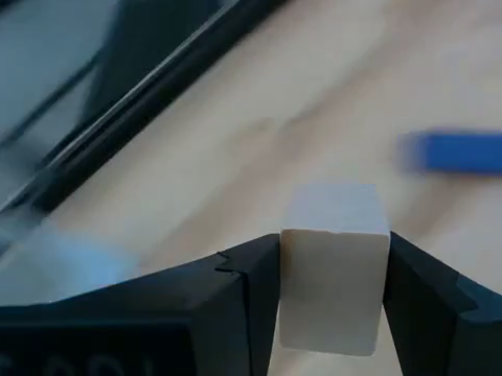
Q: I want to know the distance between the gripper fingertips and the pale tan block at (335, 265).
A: 1.7 cm
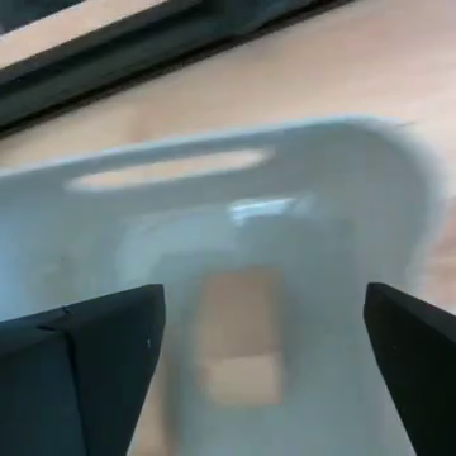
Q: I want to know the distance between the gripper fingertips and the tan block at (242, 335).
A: 7.2 cm
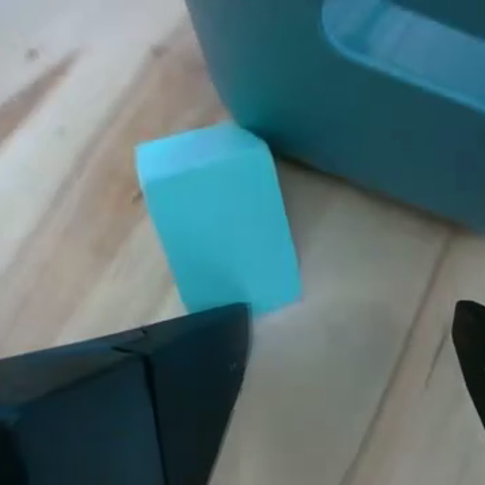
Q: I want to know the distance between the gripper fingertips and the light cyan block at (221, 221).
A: 4.0 cm
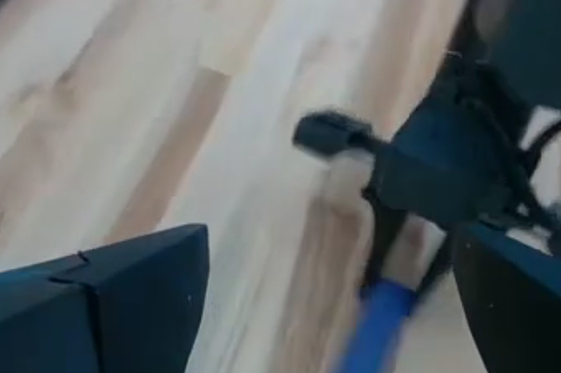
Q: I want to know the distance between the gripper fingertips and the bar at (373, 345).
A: 23.8 cm
